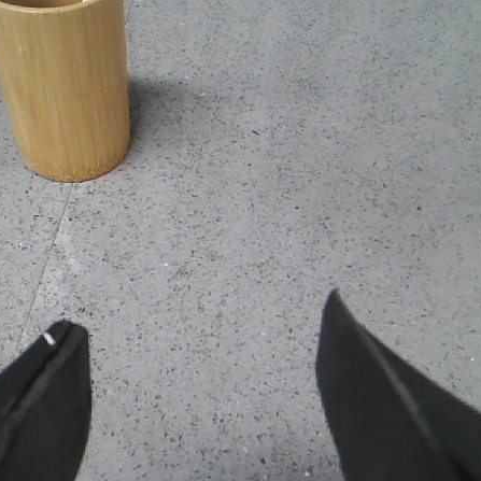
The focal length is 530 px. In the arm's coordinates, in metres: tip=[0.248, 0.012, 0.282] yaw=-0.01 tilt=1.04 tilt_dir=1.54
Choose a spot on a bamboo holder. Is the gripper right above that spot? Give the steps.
Bamboo holder: pixel (56, 45)
Where the gripper would land: below the picture
Gap right in the picture ≈ -0.071 m
Gap up in the picture ≈ 0.193 m
Picture right, in the arm's axes = (cos(yaw), sin(yaw)) = (cos(-0.01), sin(-0.01)) = (1.000, -0.010)
Picture up, in the arm's axes = (-sin(yaw), cos(yaw)) = (0.010, 1.000)
Move = gap right · picture right + gap up · picture up = -0.071 · (1.000, -0.010) + 0.193 · (0.010, 1.000) = (-0.069, 0.194) m
New position = tip + move = (0.248, 0.012) + (-0.069, 0.194) = (0.179, 0.206) m
Distance to move = √((-0.069)² + 0.194²) = 0.206 m
Lined up (within 0.02 m)? 0.206 ≥ 0.02, so no
